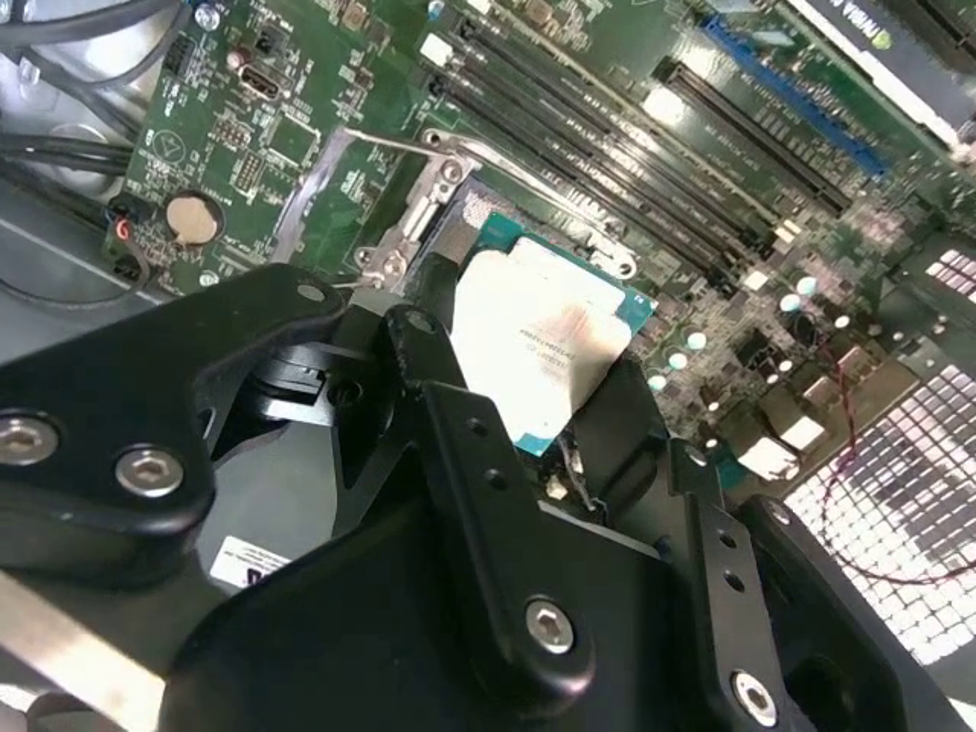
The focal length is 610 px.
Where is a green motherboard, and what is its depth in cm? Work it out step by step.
Position in the image: (638, 105)
Endpoints: (165, 63), (897, 262)
Span in the image = sqrt((897 - 165)**2 + (262 - 63)**2) = 759 px
Actual span ~ 30.1 cm
Depth = focal length * actual span / span in the image = 610 * 30.1 / 759 = 24.2 cm
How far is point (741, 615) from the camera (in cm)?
7.9
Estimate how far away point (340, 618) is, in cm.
6.0
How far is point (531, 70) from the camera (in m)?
0.216
